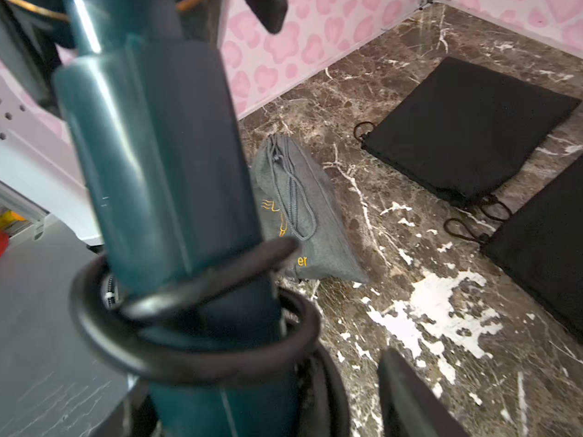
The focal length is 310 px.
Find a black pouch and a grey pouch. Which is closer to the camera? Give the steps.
Black pouch: at (463, 131), depth ~ 47.6 cm
Grey pouch: at (297, 210), depth ~ 39.1 cm
Comparison: 39.1 < 47.6
Closer: grey pouch
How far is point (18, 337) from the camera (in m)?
0.520
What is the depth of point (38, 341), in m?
0.504
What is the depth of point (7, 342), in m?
0.520
